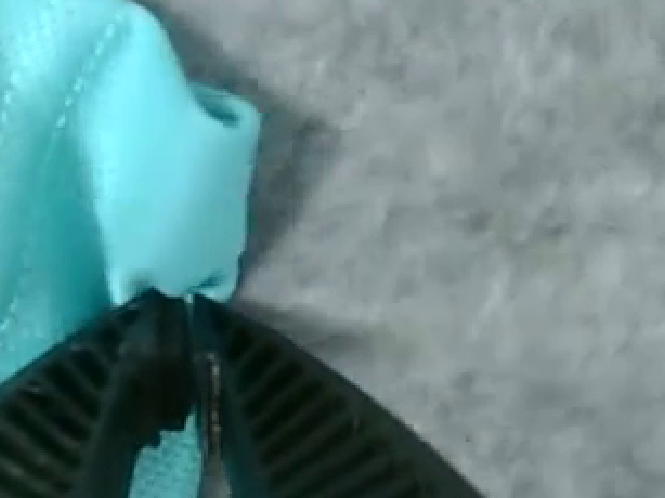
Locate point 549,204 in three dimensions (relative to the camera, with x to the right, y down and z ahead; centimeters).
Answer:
(2.5, -0.5, 11.6)

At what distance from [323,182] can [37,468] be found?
4.5 cm

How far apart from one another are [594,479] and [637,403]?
0.011m

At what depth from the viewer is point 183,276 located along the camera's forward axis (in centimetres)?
11.5

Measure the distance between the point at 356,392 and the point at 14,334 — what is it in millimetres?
43

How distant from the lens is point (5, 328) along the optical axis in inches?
4.66

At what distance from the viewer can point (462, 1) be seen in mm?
108

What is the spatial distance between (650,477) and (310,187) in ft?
0.183

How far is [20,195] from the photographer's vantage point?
0.371 feet

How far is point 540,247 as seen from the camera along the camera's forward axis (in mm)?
118

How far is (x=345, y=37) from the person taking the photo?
10.9cm

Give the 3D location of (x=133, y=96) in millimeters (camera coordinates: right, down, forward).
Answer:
(-22, -17, 107)

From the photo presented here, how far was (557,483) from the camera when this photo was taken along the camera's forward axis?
5.06 inches

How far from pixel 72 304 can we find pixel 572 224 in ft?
0.197

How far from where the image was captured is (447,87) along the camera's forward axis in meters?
0.111

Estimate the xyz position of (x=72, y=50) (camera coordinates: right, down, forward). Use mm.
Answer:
(-29, -22, 106)

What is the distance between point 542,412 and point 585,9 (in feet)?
0.160

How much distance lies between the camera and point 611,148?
114 mm

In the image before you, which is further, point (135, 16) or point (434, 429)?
point (434, 429)
